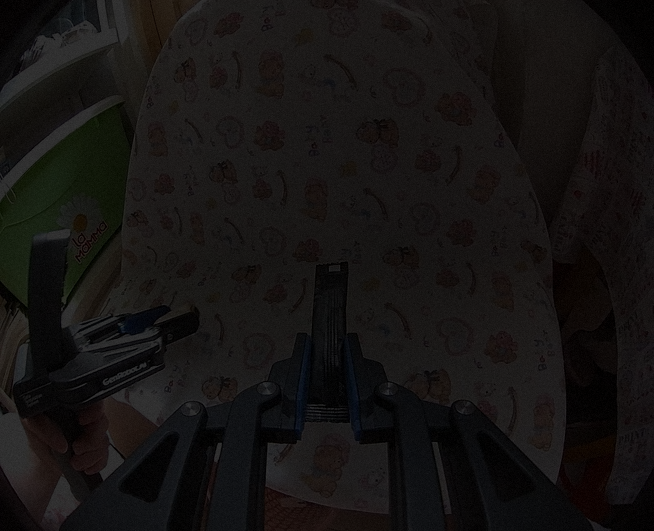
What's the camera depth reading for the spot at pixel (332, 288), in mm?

153 mm.

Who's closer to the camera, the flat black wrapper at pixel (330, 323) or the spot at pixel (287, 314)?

The flat black wrapper at pixel (330, 323).

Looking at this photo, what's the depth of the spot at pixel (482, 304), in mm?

196 mm.

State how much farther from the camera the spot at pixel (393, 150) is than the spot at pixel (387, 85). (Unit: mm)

44 mm.

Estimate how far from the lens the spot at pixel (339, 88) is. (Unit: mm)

166 mm.

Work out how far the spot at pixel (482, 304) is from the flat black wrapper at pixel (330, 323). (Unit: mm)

154 mm.

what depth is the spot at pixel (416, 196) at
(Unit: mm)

225 mm.

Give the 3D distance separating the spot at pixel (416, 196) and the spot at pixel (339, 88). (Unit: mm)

124 mm.

